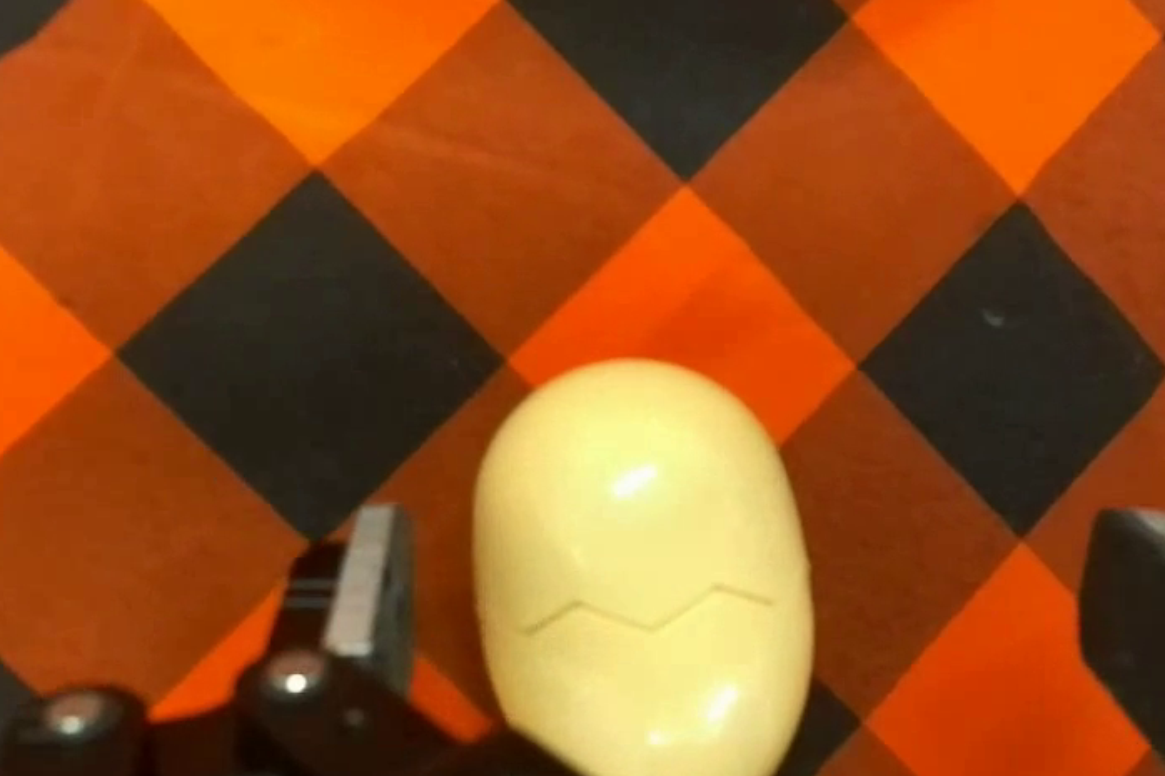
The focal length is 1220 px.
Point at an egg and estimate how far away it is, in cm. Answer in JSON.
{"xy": [641, 561], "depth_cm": 15.5}
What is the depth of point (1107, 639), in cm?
15.7
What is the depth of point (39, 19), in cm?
18.1
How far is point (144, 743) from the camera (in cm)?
10.6
